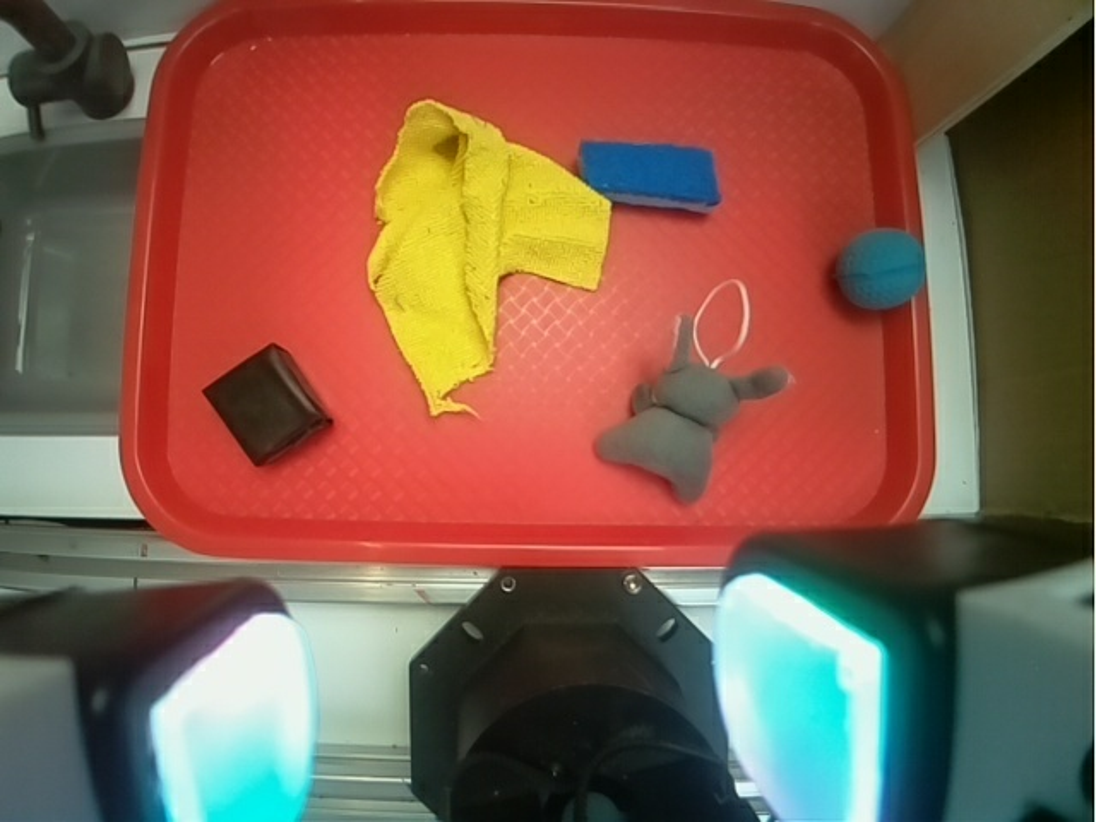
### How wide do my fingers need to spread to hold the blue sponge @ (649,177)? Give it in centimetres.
about 3 centimetres

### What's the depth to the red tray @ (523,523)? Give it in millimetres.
about 286 millimetres

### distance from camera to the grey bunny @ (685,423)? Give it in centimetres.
about 26 centimetres

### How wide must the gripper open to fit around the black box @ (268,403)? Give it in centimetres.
about 4 centimetres

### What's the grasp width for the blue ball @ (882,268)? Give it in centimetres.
about 4 centimetres

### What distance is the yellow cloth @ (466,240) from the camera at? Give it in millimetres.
about 276 millimetres

